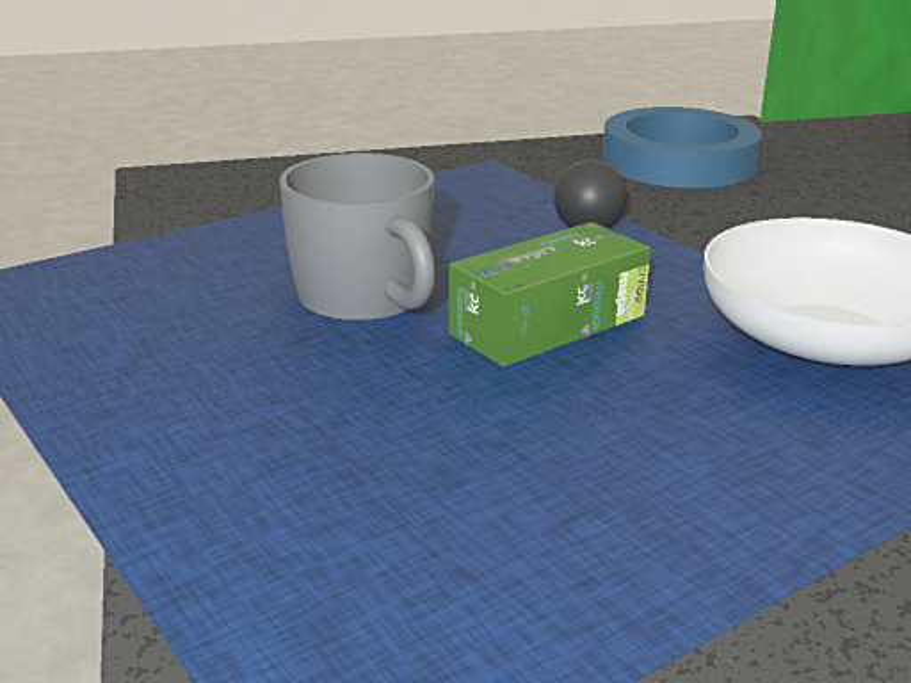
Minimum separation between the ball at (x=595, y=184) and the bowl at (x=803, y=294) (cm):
9
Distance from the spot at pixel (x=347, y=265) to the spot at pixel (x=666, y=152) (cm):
28
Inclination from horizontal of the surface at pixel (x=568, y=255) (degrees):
0
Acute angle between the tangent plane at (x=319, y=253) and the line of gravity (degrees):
4
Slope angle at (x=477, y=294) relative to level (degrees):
90
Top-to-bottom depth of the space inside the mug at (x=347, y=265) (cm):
6
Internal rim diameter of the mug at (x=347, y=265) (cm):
7
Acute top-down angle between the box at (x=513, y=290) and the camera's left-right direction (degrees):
37
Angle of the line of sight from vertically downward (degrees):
62
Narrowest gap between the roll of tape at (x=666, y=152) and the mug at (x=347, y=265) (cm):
21
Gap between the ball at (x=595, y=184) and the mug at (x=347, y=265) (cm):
10
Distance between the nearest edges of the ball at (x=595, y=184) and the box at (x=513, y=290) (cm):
6
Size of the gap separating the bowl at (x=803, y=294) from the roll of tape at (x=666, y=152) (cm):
15
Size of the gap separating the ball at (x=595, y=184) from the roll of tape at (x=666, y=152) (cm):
8
